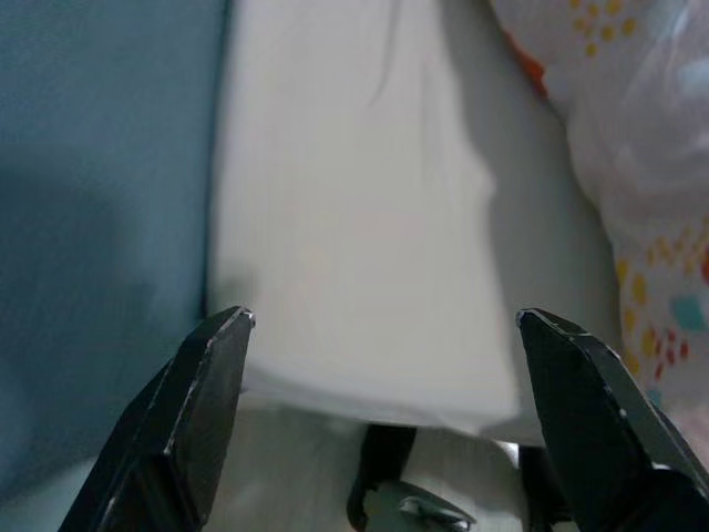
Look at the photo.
depth at the surface at <306, 212> ... 298 mm
nearest pick (the surface at <633, 49>, the surface at <277, 306>) ... the surface at <633, 49>
farther target (the surface at <448, 282>, the surface at <61, 175>) ... the surface at <448, 282>
est. distance the surface at <110, 197> to the surface at <61, 175> ... 27 mm
